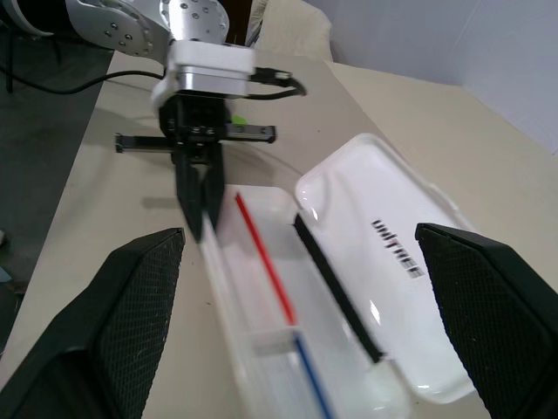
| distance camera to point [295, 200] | 13 inches |
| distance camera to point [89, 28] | 11 inches |
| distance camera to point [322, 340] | 9 inches |
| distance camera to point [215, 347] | 8 inches |
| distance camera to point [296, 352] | 8 inches |
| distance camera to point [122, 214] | 10 inches |
